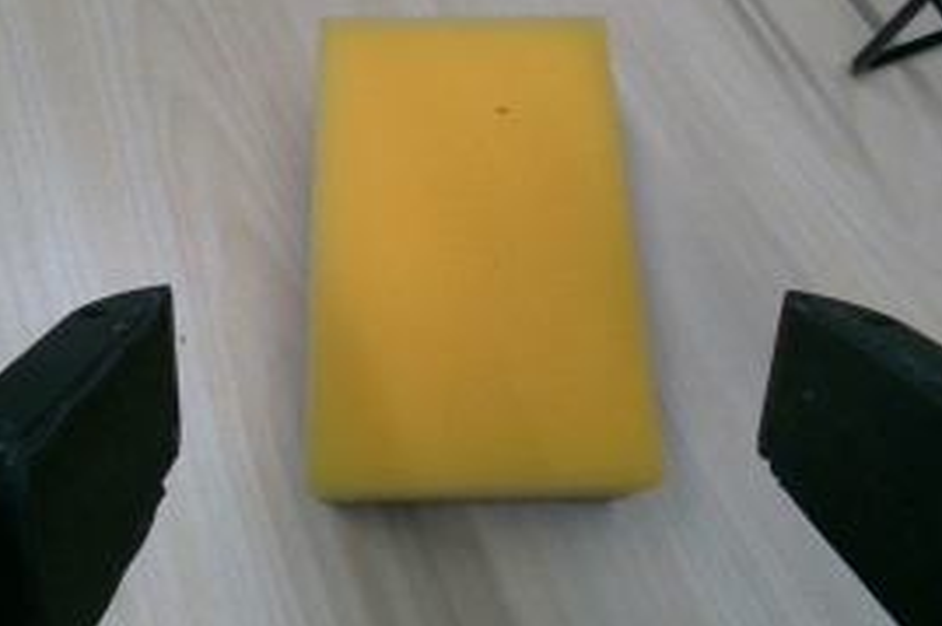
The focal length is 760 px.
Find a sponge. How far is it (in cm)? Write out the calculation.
Position in the image: (478, 239)
Edges: (314, 260), (636, 256)
Size in the image = √((636 - 314)² + (260 - 256)²) = 322 px
Actual size ≈ 6.7 cm
Distance from the camera = focal length × actual size / size in the image = 760 × 6.7 / 322 = 15.8 cm
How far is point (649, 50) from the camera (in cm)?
21.7
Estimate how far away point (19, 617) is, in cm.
6.5
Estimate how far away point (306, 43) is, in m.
0.22
